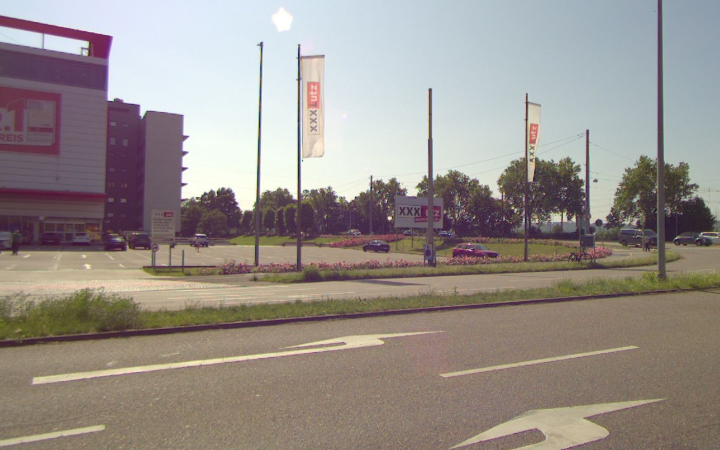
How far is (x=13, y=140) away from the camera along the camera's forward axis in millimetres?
73634

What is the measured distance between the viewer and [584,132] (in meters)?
57.1

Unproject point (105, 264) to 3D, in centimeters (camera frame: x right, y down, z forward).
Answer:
(-1396, 206, 3133)

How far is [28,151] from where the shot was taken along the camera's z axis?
244 feet

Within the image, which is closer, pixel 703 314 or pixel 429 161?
pixel 703 314

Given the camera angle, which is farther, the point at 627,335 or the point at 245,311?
the point at 245,311

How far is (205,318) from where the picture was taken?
8100mm

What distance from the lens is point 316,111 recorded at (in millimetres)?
28641

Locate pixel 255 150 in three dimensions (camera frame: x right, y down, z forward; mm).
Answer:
(-6409, -4446, 34523)

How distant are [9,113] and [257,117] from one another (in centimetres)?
5527

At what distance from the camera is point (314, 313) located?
8752mm

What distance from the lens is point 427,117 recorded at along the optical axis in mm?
31410

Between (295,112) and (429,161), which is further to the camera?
(429,161)

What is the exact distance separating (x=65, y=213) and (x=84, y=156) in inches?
311

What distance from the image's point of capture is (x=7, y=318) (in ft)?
26.0

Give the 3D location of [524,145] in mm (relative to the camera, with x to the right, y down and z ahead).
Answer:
(10958, -5050, 35884)

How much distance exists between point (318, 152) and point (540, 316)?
21.0 m

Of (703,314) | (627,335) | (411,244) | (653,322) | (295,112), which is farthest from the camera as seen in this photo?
(411,244)

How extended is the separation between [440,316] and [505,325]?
1.13 meters

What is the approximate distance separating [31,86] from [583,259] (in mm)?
73240

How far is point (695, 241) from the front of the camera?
5804 cm

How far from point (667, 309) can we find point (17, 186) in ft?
248

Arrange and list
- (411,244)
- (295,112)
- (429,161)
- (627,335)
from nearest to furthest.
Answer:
(627,335), (295,112), (429,161), (411,244)
